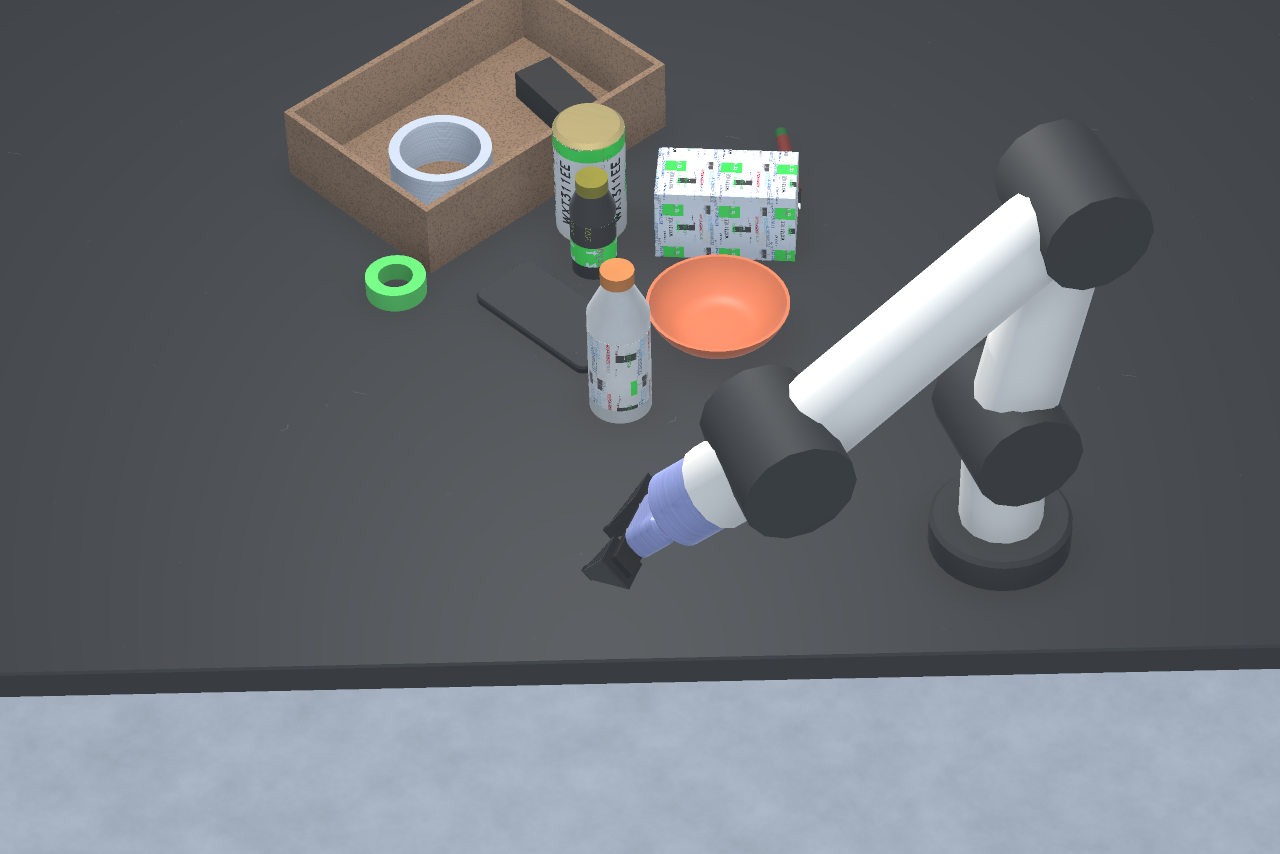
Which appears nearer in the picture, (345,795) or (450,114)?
(450,114)

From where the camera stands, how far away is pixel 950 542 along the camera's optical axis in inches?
130.14

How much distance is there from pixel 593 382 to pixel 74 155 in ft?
2.027

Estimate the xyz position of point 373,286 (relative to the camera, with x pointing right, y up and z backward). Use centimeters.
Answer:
(-24.2, 12.8, -357.3)

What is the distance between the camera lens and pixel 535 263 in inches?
142.07

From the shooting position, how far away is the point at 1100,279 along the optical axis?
310.2 centimetres

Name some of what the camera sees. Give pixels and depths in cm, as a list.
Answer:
- bottle [592, 223]: 355.5 cm
- bowl [718, 305]: 356.9 cm

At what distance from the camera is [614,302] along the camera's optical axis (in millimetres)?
3382

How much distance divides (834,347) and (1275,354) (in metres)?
0.608

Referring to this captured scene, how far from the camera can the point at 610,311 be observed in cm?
338.5

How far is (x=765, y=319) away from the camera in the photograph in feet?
11.634

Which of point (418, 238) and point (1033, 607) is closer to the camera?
point (1033, 607)

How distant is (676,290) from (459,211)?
0.700 feet

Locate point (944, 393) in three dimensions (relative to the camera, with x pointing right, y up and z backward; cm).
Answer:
(25.2, 2.8, -325.7)

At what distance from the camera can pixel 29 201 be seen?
3695mm

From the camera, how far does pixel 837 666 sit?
128.81 inches

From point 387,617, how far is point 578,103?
65.4cm
